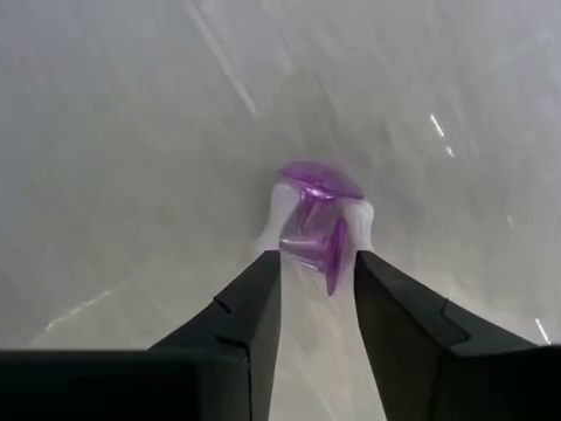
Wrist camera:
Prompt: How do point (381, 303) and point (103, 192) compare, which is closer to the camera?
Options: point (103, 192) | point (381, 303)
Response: point (381, 303)

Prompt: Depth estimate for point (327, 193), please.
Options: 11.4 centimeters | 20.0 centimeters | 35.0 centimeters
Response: 11.4 centimeters

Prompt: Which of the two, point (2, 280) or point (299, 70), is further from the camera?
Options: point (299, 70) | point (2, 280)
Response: point (2, 280)

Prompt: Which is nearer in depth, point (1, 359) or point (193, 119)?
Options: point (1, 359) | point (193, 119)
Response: point (1, 359)

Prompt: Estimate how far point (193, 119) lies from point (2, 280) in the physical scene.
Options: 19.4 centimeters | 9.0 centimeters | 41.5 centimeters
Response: 9.0 centimeters

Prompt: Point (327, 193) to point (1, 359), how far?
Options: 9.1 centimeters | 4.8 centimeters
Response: 9.1 centimeters

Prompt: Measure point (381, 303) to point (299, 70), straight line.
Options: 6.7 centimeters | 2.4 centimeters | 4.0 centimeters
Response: 6.7 centimeters

